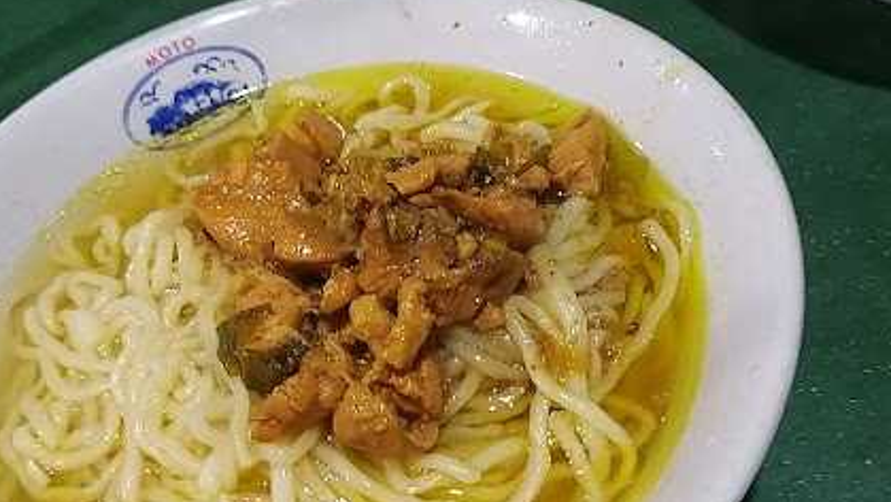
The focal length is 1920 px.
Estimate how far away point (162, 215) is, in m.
0.482
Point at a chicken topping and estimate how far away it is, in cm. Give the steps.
Position in the image: (377, 266)
Edge pixels: (232, 369), (594, 118)
Size in the image = sqrt((594 - 232)**2 + (369 - 118)**2) = 441 px
Physical size ~ 10.2 cm
Depth = focal length * physical size / size in the image = 1920 * 10.2 / 441 = 44.4 cm
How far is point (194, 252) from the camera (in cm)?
47.7
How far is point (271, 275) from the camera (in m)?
0.450
